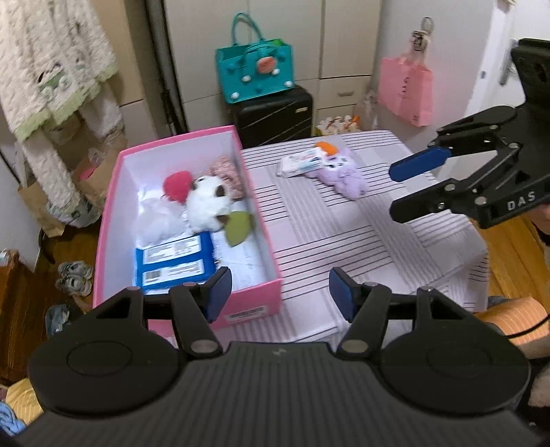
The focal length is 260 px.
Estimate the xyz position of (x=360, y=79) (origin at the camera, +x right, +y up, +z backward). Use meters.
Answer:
(0.460, 0.745, -1.250)

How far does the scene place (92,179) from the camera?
2.713 feet

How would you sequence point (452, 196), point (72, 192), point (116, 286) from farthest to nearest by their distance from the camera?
point (72, 192) > point (116, 286) > point (452, 196)

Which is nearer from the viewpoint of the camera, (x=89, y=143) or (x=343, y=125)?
(x=89, y=143)

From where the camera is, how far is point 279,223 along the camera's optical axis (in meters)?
0.42

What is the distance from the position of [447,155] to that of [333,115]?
1328 mm

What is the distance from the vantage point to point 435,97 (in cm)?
87.8

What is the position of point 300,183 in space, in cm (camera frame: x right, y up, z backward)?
(4.2, 5.5, -47.7)

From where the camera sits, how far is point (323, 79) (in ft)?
3.91

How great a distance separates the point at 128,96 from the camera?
980 mm

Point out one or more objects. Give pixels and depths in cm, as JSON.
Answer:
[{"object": "pink box", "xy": [254, 309], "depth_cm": 27.4}, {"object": "purple plush", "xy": [344, 175], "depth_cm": 44.5}, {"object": "orange tuft", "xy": [326, 148], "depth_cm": 48.8}, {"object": "striped table", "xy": [344, 241], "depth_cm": 39.4}, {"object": "black suitcase", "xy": [275, 116], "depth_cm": 100.2}]

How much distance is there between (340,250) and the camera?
38.2 cm

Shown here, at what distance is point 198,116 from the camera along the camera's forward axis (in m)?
1.09

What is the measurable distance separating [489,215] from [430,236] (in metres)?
0.33

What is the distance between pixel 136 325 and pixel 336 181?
42.4cm

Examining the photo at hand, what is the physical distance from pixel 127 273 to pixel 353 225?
35.7 cm

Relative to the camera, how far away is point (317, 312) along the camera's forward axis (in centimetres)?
32.0

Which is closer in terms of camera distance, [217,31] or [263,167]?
[263,167]
